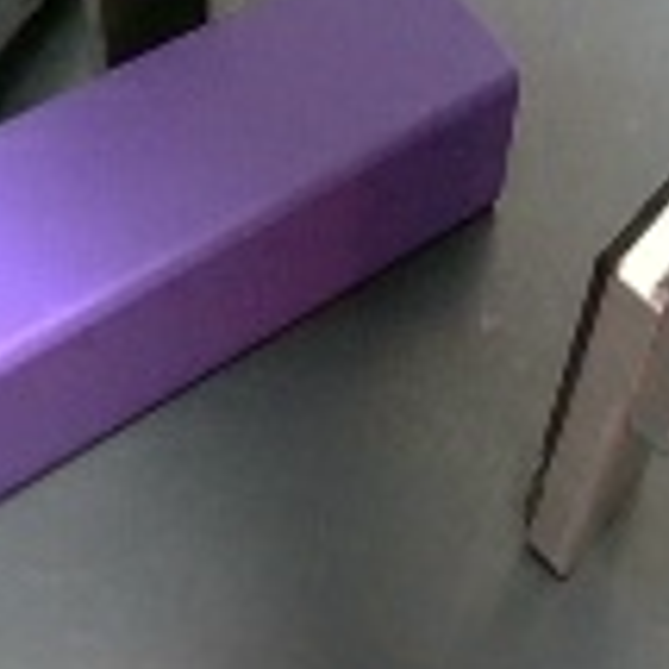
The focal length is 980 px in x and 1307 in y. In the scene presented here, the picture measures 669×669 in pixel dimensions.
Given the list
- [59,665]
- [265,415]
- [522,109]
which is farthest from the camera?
[522,109]

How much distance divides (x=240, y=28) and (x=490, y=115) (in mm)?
39

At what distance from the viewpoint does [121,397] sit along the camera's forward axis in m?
0.134

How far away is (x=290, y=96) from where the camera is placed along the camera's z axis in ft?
0.469

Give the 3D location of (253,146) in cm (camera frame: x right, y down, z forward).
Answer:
(-1.1, -1.9, 13.8)

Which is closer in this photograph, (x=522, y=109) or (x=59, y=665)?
(x=59, y=665)

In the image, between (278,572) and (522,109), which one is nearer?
(278,572)

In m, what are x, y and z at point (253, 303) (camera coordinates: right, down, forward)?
(-0.012, -0.003, 0.139)

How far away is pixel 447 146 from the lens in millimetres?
147

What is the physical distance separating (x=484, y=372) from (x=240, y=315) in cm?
3.6

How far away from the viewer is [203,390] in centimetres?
14.2

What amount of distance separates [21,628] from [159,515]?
0.021m

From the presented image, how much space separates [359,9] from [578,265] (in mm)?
45

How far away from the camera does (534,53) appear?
0.600 ft

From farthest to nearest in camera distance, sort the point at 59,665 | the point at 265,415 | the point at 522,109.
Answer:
the point at 522,109 → the point at 265,415 → the point at 59,665

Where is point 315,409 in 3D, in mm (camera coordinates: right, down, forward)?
(-3, 8, 142)

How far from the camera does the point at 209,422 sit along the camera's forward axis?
0.139 m

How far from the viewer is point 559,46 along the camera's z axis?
0.184m

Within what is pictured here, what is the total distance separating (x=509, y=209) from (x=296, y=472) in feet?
0.171

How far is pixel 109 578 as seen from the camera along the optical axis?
126 mm

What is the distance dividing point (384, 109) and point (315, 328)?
2.6cm

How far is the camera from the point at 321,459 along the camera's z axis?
0.137m

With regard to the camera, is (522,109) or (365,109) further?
(522,109)
